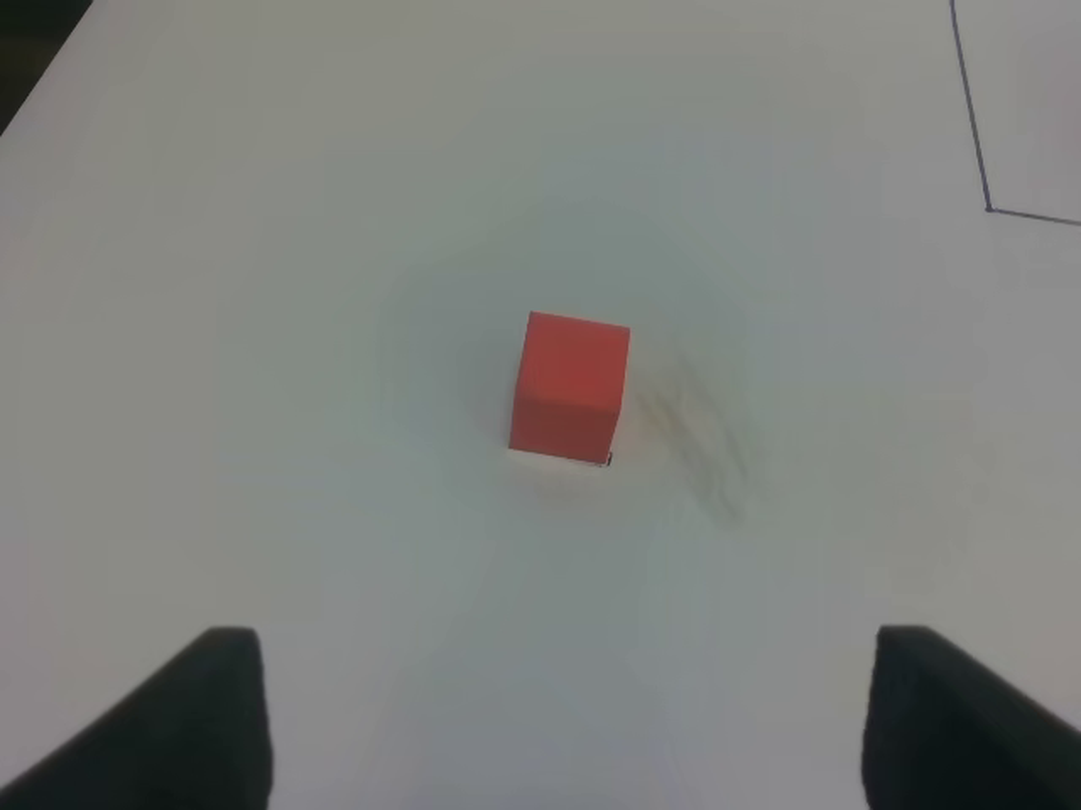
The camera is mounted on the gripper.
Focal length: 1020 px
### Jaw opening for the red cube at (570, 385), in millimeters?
38 millimeters

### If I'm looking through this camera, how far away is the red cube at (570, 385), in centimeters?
36.1 centimeters

